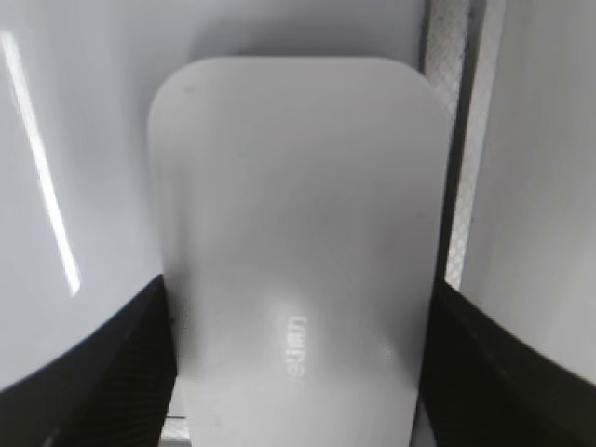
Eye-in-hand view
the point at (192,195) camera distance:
100 mm
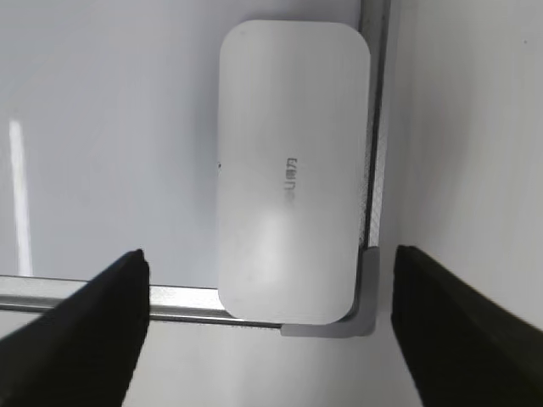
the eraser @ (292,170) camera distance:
178 mm
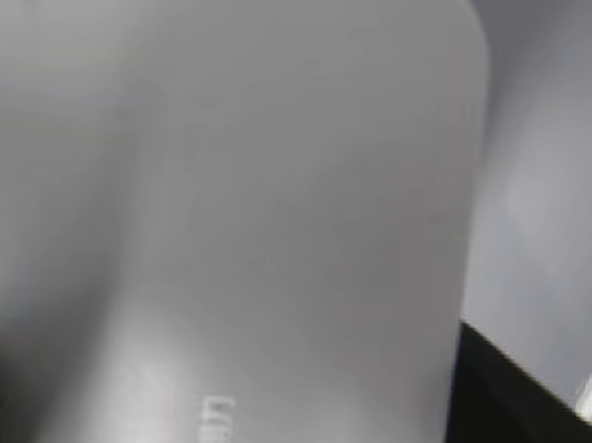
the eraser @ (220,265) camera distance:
103 mm
